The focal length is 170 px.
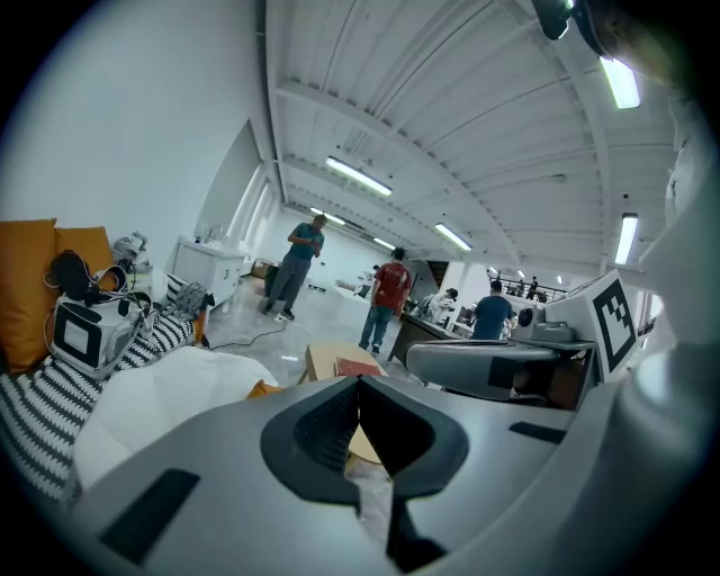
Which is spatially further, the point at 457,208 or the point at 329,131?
the point at 457,208

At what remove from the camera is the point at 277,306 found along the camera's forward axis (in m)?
2.90

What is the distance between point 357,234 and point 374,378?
497.4 centimetres

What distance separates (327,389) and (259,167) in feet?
13.39

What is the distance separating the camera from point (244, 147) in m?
1.73

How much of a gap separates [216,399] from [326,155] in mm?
3565

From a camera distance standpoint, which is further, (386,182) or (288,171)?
(288,171)

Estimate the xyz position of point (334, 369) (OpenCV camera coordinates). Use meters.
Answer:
(-0.143, 0.473, 0.927)

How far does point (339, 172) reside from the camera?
121.13 inches

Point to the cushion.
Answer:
[264,390]

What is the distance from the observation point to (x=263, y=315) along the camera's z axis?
2.30 m

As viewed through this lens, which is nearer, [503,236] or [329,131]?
[329,131]

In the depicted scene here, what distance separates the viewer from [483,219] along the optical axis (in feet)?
8.11

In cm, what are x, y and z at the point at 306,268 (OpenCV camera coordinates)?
(-82.8, -31.5, 258.9)

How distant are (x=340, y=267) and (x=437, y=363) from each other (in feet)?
15.50

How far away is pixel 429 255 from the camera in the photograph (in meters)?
4.78

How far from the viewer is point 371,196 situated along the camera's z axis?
11.615 feet

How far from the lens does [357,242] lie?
4.76 m
